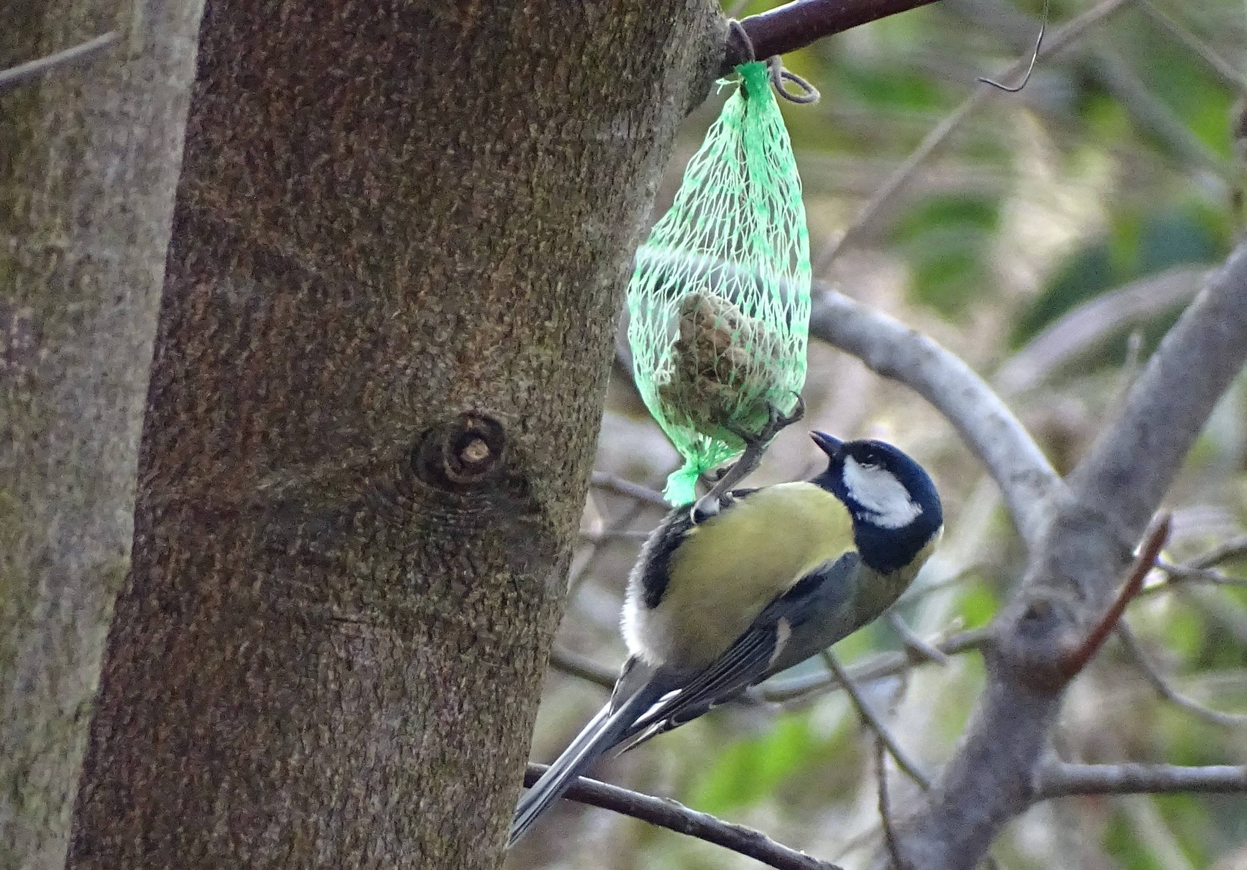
Estimate the true distance between the green mesh net bag at (725, 290) and the great tit bird at (756, 596). (in cm)
Around 10.0 cm.
Can you tell me whether the great tit bird at (756, 596) or the green mesh net bag at (725, 290) is the bigger object?
The great tit bird.
Is the breadth of the great tit bird at (756, 596) smaller than 9 cm?
Yes.
Grasp planning: width of the green mesh net bag at (725, 290) (cm)?
Around 4.3 cm.
